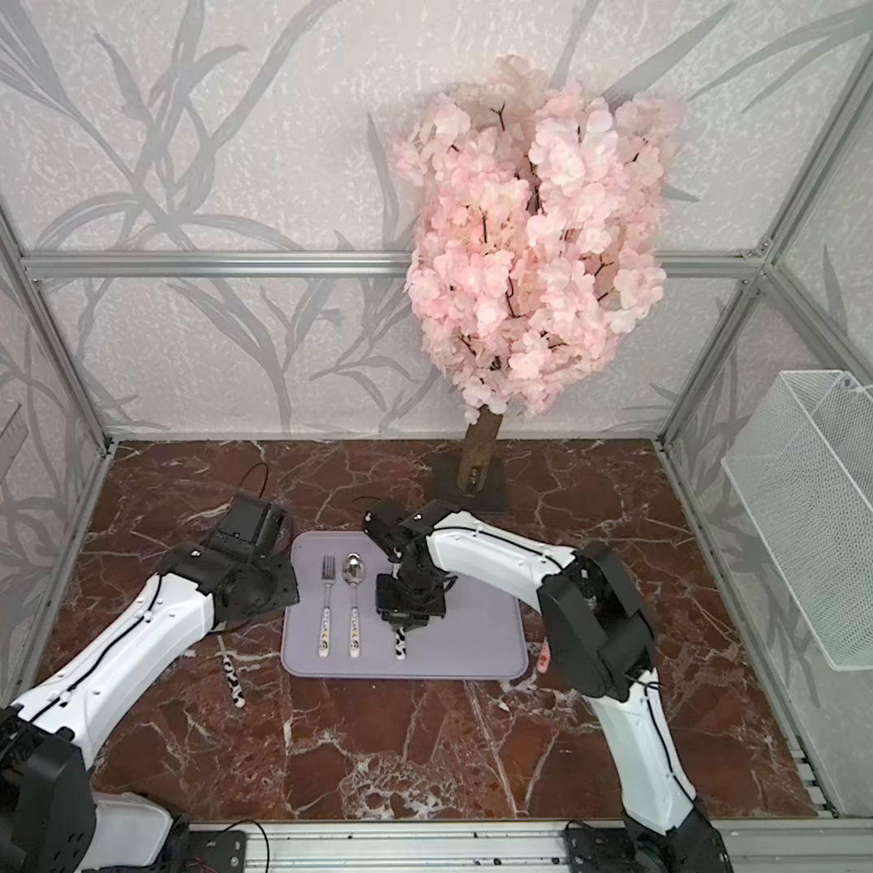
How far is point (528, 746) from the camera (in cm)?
84.7
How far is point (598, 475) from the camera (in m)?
1.177
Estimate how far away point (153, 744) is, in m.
0.854
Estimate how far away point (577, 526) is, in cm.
109.0
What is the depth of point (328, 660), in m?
0.923
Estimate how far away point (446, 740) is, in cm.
85.3
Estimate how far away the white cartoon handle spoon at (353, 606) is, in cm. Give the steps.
Endpoints: (353, 553), (353, 660)
True size: about 17.7 cm
Size in pixels = 660 - 553 = 107 px
Focal length: about 600 px
Distance from the camera = focal length * true size / size in pixels = 600 * 17.7 / 107 = 99.3 cm
